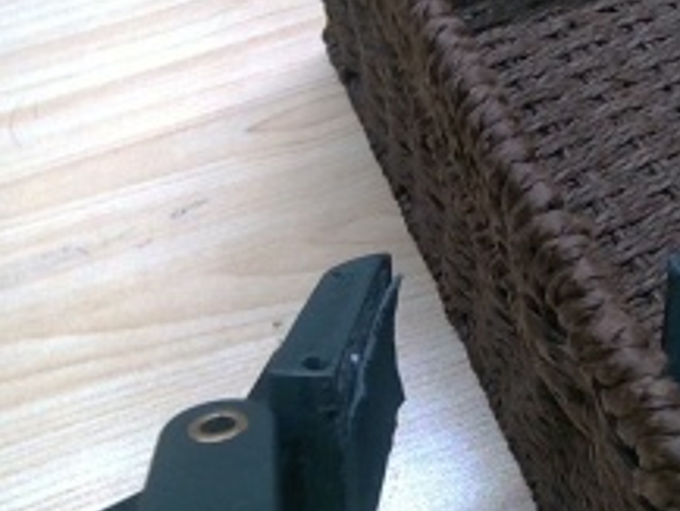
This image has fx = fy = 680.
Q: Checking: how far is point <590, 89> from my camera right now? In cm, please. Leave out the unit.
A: 22.9
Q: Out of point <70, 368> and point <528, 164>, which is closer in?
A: point <528, 164>
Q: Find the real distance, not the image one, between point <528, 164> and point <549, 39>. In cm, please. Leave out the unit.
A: 17.9
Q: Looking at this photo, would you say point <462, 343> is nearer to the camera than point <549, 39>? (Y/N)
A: Y.
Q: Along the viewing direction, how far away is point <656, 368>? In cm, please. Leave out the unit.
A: 7.1
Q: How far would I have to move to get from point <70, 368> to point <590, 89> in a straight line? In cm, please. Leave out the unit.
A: 19.4
